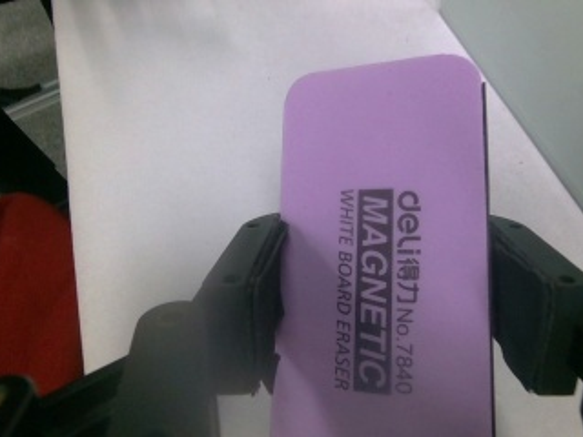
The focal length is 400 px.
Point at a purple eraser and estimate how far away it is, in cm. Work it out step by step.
Pixel: (385, 343)
Edges: (286, 245), (487, 245)
Apparent size = 487 - 286 = 201 px
Physical size: about 4.1 cm
Distance from the camera = focal length * physical size / apparent size = 400 * 4.1 / 201 = 8.2 cm
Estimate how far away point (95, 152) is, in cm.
19.1
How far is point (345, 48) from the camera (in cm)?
19.8
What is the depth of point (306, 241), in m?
0.085
